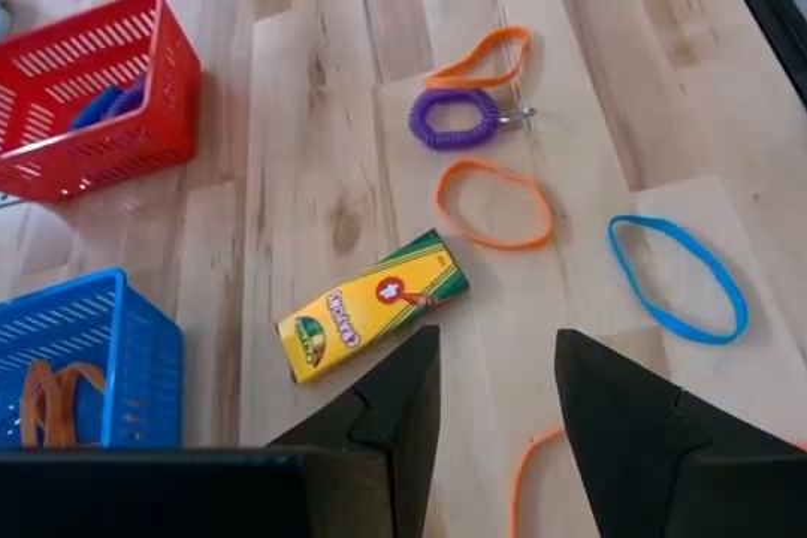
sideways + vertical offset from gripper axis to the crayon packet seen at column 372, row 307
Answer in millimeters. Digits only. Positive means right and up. -51, -43
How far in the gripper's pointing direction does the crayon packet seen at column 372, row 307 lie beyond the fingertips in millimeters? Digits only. 125
